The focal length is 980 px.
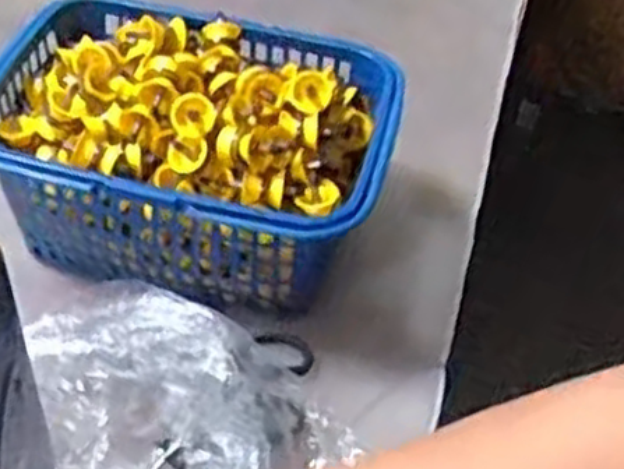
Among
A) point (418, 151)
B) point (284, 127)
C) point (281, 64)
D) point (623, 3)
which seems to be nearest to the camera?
point (284, 127)

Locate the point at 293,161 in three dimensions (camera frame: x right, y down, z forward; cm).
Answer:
(-1.1, -4.3, 57.4)

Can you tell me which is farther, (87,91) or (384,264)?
(384,264)

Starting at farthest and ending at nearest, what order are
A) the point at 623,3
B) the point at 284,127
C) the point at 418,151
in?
the point at 623,3 → the point at 418,151 → the point at 284,127

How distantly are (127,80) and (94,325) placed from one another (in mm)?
167

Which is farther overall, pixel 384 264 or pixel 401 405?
pixel 384 264

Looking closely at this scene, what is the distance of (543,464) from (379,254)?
1.139 feet

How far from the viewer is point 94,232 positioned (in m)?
0.580

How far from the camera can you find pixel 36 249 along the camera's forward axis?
2.043 ft

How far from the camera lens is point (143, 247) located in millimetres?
578

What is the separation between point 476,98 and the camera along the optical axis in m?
0.840

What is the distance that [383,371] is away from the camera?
61.4cm

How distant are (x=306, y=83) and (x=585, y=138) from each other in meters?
1.138

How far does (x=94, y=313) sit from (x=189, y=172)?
105 millimetres

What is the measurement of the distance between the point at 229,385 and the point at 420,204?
268 millimetres

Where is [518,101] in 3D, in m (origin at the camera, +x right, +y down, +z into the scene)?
(0.330, -0.213, 1.585)

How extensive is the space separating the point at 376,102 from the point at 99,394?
25.4 centimetres

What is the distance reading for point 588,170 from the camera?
5.358 ft

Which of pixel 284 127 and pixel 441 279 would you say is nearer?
pixel 284 127

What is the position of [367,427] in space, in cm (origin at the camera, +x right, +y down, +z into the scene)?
(3.4, 11.6, 59.2)

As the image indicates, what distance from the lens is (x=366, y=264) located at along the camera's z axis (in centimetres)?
68.2

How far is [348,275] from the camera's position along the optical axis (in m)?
0.671

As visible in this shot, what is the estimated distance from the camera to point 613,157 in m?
1.635
